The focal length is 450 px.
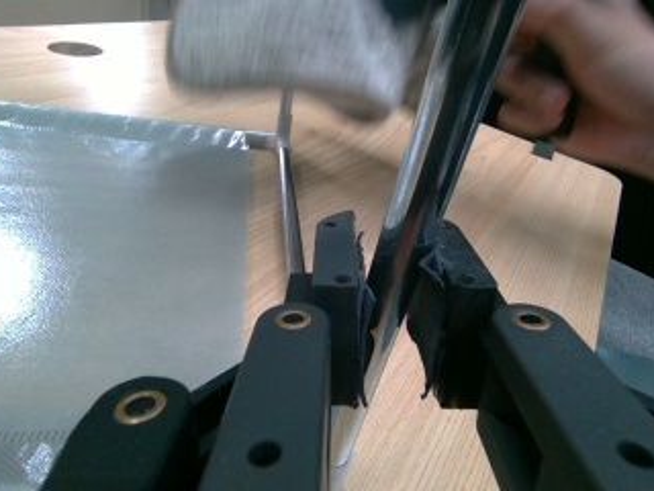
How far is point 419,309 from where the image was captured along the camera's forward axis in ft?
0.29

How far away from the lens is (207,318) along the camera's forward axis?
19.7 centimetres

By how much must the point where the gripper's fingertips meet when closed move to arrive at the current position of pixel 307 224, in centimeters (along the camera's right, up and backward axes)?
(-2.4, 2.1, -15.7)

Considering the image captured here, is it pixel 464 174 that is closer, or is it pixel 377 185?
pixel 377 185

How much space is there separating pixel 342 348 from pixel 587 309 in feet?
0.74

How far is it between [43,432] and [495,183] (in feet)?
1.13

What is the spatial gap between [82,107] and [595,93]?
35.2cm

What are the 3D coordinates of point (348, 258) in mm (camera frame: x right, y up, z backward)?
(4, -3, -88)

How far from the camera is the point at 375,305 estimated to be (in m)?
0.09

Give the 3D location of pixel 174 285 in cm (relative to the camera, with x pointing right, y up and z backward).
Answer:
(-7.1, -1.9, -21.0)

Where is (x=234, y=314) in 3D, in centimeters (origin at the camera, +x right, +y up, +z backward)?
(-4.2, -3.1, -20.2)

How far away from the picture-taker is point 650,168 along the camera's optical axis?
247mm

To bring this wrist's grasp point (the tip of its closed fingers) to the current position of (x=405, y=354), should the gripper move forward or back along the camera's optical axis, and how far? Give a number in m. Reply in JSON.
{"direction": "forward", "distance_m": 0.086}

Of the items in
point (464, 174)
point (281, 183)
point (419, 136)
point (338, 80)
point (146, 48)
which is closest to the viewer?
point (419, 136)

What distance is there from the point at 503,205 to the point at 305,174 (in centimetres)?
15.4

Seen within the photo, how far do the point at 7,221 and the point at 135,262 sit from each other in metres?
0.07

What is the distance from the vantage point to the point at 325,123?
408mm

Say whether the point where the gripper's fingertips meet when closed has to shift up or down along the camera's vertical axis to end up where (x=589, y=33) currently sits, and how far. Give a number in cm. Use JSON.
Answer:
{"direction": "up", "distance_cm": 11.2}

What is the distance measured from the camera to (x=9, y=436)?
143 mm

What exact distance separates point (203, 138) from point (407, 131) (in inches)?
7.77

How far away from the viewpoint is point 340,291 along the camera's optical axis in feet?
0.26

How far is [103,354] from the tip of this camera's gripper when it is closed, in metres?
0.12

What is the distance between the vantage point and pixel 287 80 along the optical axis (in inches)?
9.68

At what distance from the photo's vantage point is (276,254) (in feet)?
0.79

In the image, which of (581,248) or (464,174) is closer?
(581,248)

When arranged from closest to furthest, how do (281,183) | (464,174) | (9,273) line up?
(9,273)
(281,183)
(464,174)

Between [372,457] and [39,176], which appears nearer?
[372,457]
